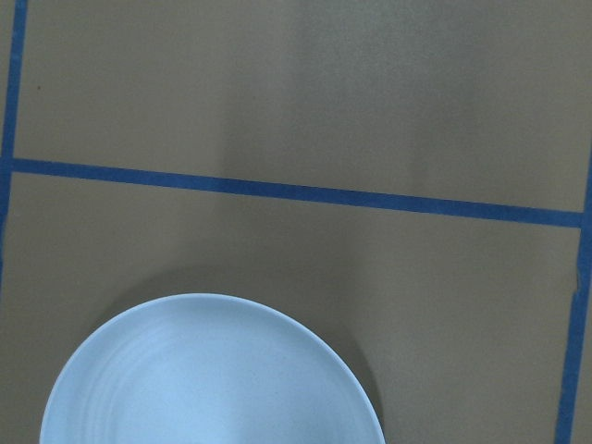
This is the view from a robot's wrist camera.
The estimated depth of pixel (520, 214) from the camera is 275 mm.
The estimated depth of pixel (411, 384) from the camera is 286 mm.
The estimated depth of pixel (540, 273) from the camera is 275 mm.
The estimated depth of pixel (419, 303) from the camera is 283 mm.
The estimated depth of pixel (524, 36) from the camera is 272 mm.
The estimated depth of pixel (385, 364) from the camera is 287 mm.
